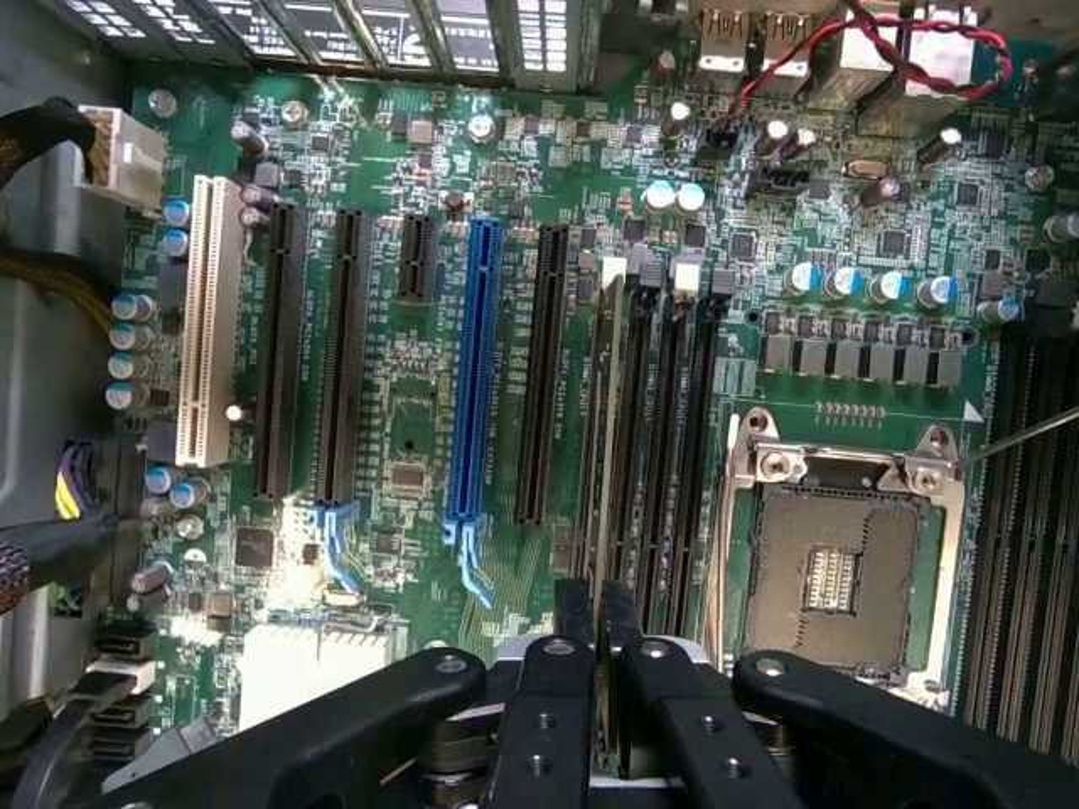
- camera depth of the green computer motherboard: 20 centimetres
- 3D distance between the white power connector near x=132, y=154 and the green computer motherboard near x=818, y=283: 20 centimetres
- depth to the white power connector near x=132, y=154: 18 centimetres
